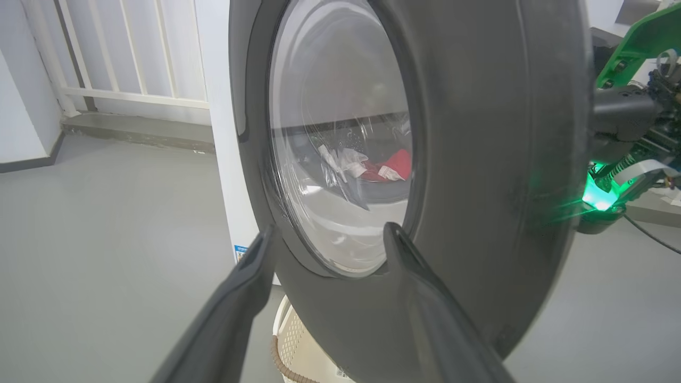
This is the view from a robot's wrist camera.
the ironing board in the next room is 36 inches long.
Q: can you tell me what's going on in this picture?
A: a gripper is in front of the open round door of a washing machine, with a basket below and part of a robot with a green light on the right.
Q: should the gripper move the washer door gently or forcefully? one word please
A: gently
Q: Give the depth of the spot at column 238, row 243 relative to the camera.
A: Approximately 62 centimeters.
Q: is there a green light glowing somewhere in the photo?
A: yes, there's a bright green light on the right side.
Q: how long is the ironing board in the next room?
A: it's 36 inches long.
